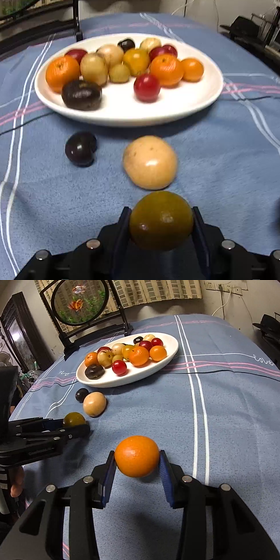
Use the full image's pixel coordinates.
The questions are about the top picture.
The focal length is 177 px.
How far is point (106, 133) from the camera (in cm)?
17.4
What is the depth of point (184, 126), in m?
0.190
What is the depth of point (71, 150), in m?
0.140
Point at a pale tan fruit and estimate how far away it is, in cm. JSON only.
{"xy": [150, 163], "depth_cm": 13.1}
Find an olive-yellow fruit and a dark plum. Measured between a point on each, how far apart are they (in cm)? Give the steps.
Olive-yellow fruit: at (161, 221), depth ≈ 9.6 cm
Dark plum: at (81, 149), depth ≈ 14.1 cm
Gap in the image plane ≈ 8.2 cm
Depth gap = 14.1 - 9.6 = 4.5 cm
Straight-line distance = sqrt(gap in the image plane^2 + depth gap^2) = sqrt(8.2^2 + 4.5^2) = 9.4 cm
